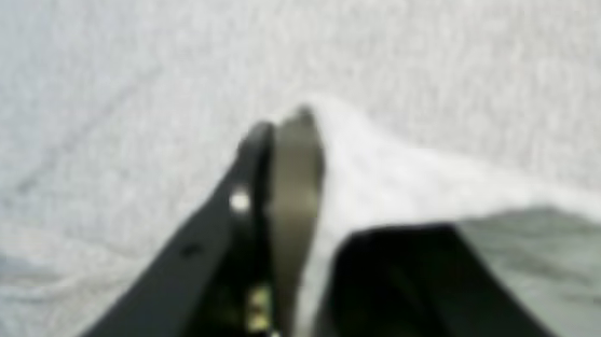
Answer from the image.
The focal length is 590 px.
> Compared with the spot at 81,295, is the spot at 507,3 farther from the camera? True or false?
false
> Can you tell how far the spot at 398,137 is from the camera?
19.4 centimeters
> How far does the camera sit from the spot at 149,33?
25.3 centimeters
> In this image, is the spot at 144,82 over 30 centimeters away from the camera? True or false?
false
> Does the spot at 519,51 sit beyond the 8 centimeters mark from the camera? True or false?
true
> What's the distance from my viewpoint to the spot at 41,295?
24.4 centimeters
